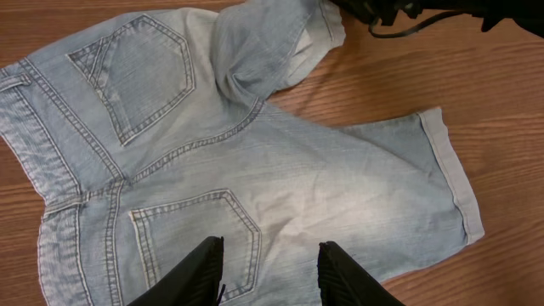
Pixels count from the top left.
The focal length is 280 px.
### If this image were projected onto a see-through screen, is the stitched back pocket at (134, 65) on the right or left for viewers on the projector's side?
Left

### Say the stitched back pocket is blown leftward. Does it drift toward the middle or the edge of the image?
The edge

